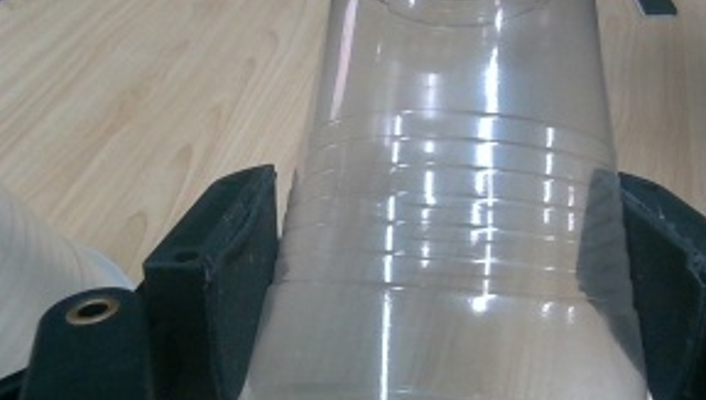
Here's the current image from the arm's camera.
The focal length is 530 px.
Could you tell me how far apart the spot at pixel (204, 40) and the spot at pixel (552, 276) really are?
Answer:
Approx. 36.3 cm.
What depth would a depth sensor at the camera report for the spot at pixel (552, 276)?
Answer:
Approx. 7.0 cm.
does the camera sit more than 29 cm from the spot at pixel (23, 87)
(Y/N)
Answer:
Y.
